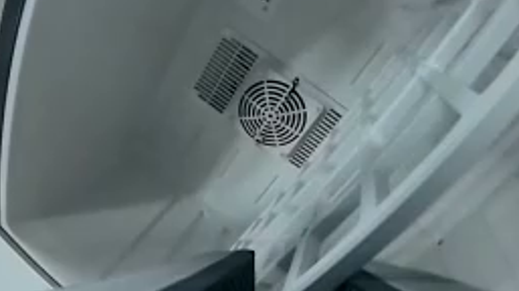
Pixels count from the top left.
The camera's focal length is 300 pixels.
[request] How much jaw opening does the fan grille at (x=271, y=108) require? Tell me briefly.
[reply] The fan grille at (x=271, y=108) is approximately 8.0 cm in width.
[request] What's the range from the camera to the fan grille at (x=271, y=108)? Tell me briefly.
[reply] The fan grille at (x=271, y=108) has a depth from the camera of 35.2 cm.
